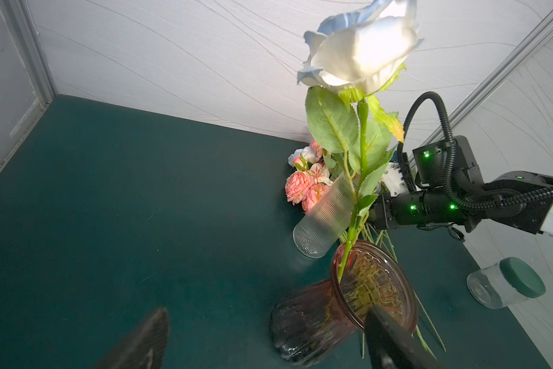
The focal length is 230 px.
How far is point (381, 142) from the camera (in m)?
0.173
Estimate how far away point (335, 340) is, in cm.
27.4
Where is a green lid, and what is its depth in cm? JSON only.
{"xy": [520, 275], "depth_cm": 49.4}
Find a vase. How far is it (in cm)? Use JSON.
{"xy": [321, 313], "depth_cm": 26.6}
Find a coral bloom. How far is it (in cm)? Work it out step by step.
Pixel: (299, 181)
Edge pixels: (287, 200), (306, 172)
Size in pixels = √((306 − 287)² + (200 − 172)²) = 34 px
Real size ≈ 7.4 cm
Depth = focal length × real size ÷ size in pixels = 230 × 7.4 ÷ 34 = 50.1 cm
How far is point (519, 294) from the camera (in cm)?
49.3
